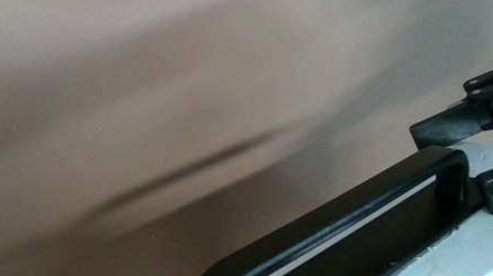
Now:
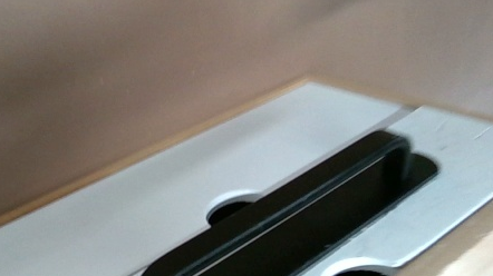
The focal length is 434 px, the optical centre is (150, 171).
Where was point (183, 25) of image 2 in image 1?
[225, 182]
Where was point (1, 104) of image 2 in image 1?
[66, 270]
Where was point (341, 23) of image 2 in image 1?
[359, 162]
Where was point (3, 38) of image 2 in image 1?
[73, 214]
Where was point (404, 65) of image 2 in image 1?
hidden
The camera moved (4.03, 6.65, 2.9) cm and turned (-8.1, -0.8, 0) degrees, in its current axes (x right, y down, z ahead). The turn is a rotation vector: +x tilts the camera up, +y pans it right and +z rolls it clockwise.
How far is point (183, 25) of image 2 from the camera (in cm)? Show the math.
Same point in image 1: (225, 182)
Lens distortion: small
With the camera's turn undone = (225, 182) rotated by (8.1, 0.8, 0) degrees = (232, 120)
Shift in y = 120 - 25 = 95 px
Pixels from centre = 120 - 171 = -51 px
Depth = (focal length × move down - pixels from centre × move ahead) / shift = (434 × 6.65 - (-51) × 2.9) / 95 = (2886.1 - (-147.9)) / 95 = 3034 / 95 = 31.9 cm
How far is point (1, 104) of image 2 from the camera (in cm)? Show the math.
Same point in image 1: (66, 270)
Lens distortion: small
With the camera's turn undone = (66, 270) rotated by (8.1, 0.8, 0) degrees = (74, 207)
Shift in y = 207 - 104 = 103 px
Pixels from centre = 207 - 171 = 36 px
Depth = (focal length × move down - pixels from centre × move ahead) / shift = (434 × 6.65 - 36 × 2.9) / 103 = (2886.1 - 104.4) / 103 = 2781.7 / 103 = 27.0 cm
